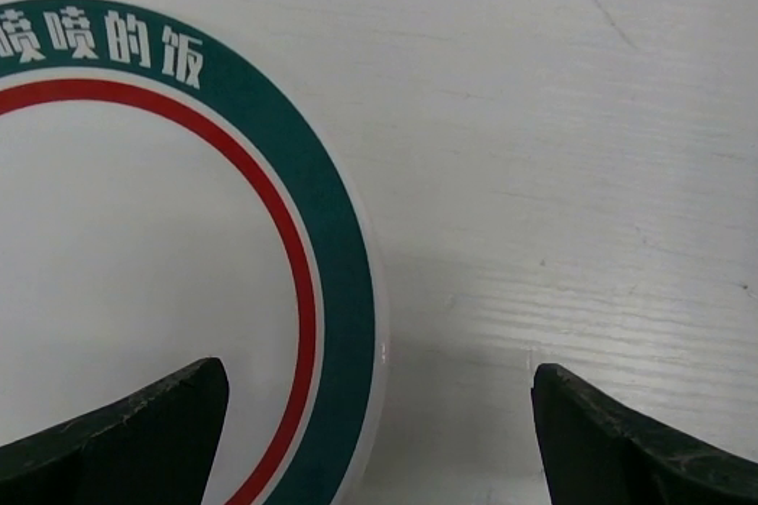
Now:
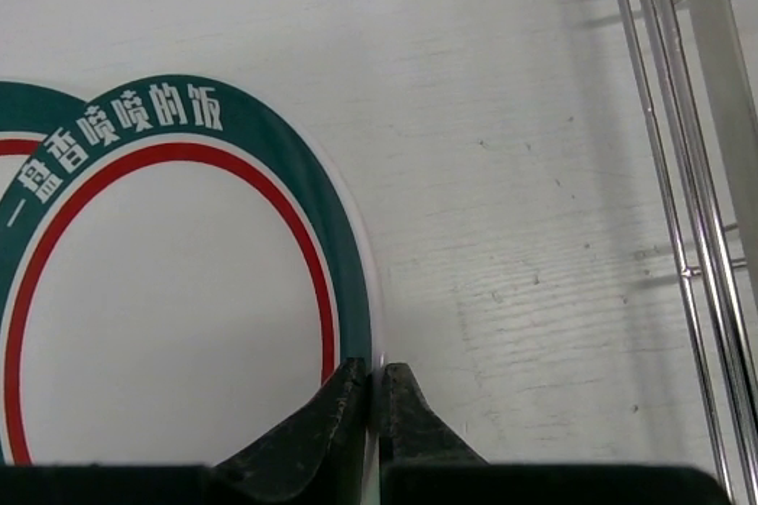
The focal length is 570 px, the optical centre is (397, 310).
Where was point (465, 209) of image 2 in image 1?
[700, 363]
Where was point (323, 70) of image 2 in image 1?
[574, 129]
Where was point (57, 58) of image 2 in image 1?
[244, 7]
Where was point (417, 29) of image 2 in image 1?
[709, 116]
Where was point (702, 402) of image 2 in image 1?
out of view
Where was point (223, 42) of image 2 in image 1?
[458, 53]
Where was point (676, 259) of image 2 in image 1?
out of view
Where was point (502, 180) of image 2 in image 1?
out of view
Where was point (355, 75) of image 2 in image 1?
[612, 149]
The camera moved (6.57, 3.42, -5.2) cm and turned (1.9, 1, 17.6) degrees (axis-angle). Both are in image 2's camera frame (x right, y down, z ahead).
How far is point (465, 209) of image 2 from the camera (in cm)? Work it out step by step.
Match in image 1: (700, 363)
Lens distortion: small
Corrected for the turn = (700, 363) rotated by (-1.9, -1, -17.6) degrees = (692, 289)
Disparity in x = 692 - 465 = 227 px
Pixels from centre = 692 - 397 = 295 px
Depth = (focal length * move right - pixels from centre * move ahead) / disparity = (570 * 6.57 - 295 * (-5.2)) / 227 = (3744.9 - (-1534)) / 227 = 5278.9 / 227 = 23.3 cm
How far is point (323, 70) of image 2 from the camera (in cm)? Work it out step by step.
Match in image 1: (574, 129)
Lens distortion: small
Corrected for the turn = (574, 129) rotated by (-1.9, -1, -17.6) degrees = (502, 107)
Disparity in x = 502 - 323 = 179 px
Pixels from centre = 502 - 397 = 105 px
Depth = (focal length * move right - pixels from centre * move ahead) / disparity = (570 * 6.57 - 105 * (-5.2)) / 179 = (3744.9 - (-546)) / 179 = 4290.9 / 179 = 24.0 cm
